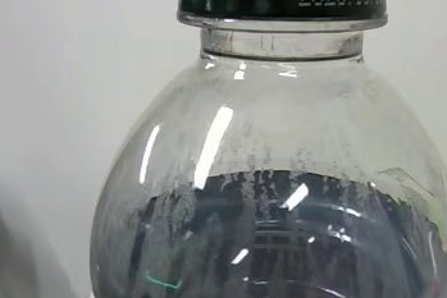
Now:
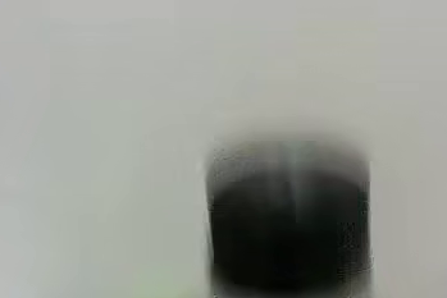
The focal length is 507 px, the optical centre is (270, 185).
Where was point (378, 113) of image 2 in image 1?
out of view
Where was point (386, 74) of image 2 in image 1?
out of view
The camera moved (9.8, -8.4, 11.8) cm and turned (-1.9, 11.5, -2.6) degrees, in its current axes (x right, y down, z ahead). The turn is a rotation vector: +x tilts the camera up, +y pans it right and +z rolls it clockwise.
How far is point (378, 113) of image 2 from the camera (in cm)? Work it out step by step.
In image 1: out of view, so can't triangulate
Depth by eye ≈ 27.4 cm
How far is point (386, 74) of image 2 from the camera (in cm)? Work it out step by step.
In image 1: out of view, so can't triangulate
Depth by eye ≈ 26.6 cm
